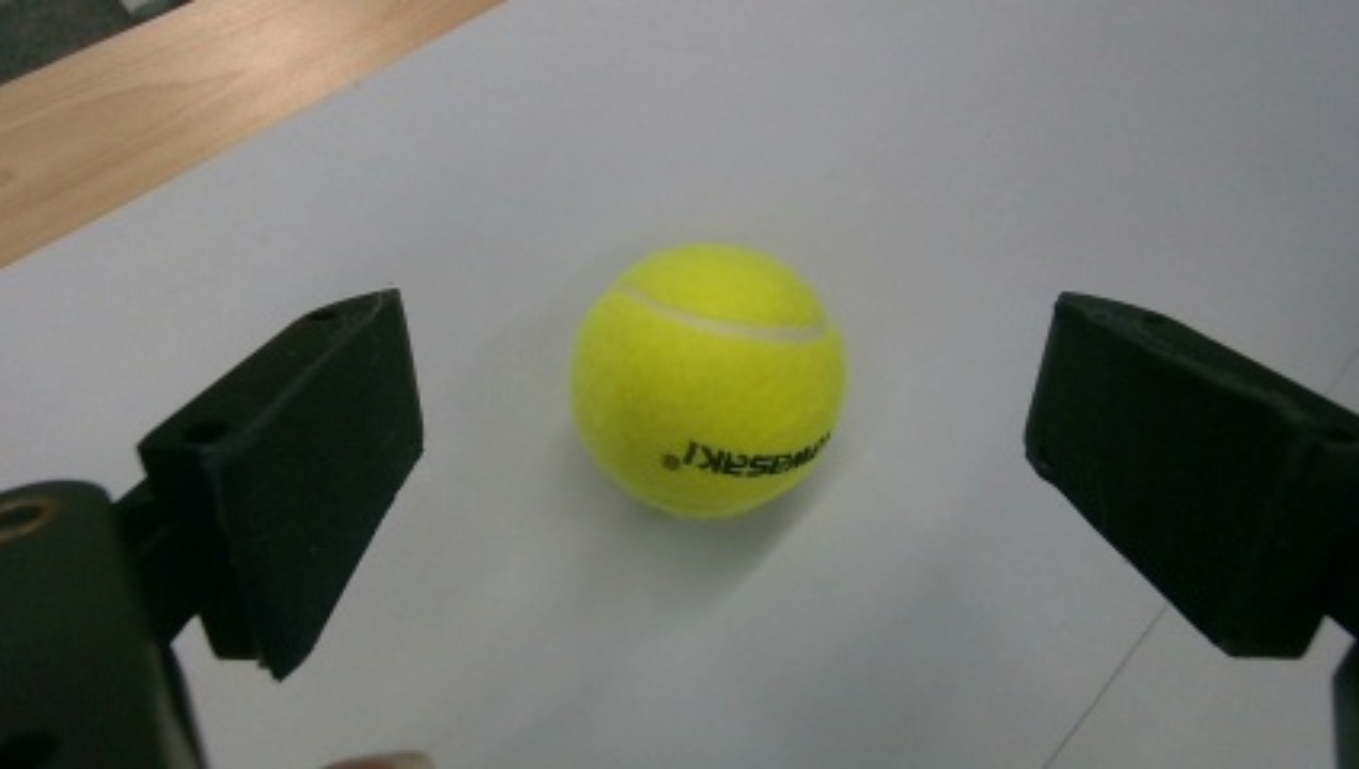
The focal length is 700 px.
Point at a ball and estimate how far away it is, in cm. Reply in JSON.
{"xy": [706, 379], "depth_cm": 14.3}
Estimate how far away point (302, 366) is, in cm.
7.4
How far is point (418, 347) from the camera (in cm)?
20.6
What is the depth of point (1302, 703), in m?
0.187
